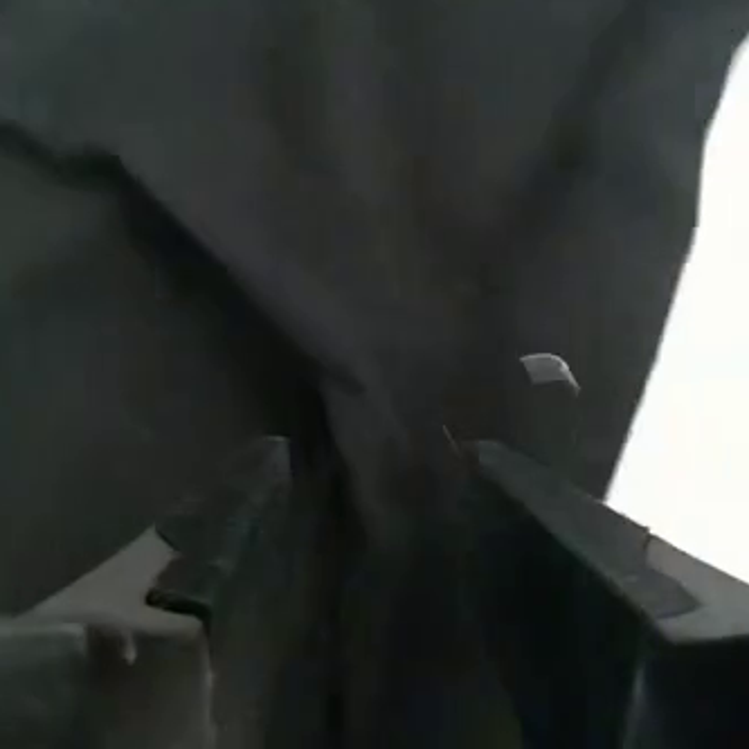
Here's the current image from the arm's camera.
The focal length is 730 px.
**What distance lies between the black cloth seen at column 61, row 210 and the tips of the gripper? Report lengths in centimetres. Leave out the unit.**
8.2

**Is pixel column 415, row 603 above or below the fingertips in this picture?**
below

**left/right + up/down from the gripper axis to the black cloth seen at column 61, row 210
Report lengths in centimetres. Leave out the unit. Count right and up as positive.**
(-5.8, 3.0)

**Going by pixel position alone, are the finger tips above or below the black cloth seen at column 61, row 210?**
below

